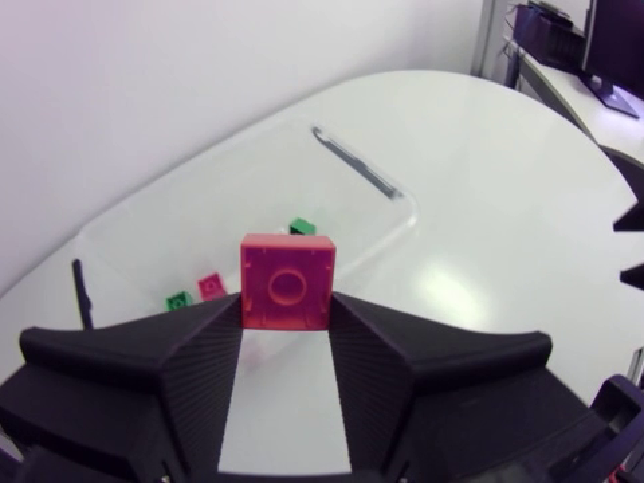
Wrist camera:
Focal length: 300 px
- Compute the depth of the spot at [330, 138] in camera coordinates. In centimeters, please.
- 30.2 cm.
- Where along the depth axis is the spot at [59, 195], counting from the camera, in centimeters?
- 38.3 cm.
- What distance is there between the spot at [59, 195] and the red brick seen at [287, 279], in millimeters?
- 536 mm.
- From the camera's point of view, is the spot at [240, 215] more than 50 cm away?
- No.
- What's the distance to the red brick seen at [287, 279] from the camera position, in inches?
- 3.9 in.
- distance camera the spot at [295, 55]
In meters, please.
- 0.556 m.
